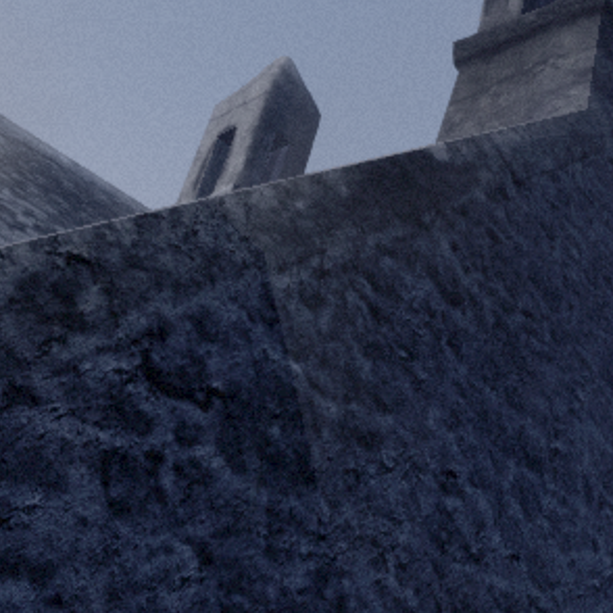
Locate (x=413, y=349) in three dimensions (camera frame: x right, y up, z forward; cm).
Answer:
(43, -16, 287)

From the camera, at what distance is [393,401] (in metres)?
2.73

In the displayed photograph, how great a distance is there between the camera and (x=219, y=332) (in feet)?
6.91

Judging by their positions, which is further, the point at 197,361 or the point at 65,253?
the point at 197,361

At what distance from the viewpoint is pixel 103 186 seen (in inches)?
353

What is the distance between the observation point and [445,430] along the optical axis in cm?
298

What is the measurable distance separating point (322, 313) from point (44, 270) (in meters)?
1.05

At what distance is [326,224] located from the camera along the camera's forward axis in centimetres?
254

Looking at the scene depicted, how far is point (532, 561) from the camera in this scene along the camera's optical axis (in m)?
3.41

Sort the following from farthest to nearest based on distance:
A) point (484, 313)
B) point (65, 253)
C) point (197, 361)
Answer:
point (484, 313)
point (197, 361)
point (65, 253)

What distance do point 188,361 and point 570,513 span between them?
2567 mm

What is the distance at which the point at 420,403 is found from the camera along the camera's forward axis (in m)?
2.86

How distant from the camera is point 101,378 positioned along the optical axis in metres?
1.79

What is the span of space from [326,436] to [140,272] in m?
0.93

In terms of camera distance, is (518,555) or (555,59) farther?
(555,59)

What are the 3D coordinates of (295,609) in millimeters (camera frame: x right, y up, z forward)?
(-51, -952, 2268)

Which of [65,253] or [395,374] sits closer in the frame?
[65,253]

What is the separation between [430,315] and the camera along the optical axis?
117 inches

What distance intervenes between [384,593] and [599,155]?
330 centimetres

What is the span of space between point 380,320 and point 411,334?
213mm

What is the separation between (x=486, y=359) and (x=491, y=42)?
3764mm

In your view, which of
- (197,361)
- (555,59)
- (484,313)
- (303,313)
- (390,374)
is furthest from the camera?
(555,59)

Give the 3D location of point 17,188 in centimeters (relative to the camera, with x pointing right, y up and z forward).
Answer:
(-314, 128, 683)
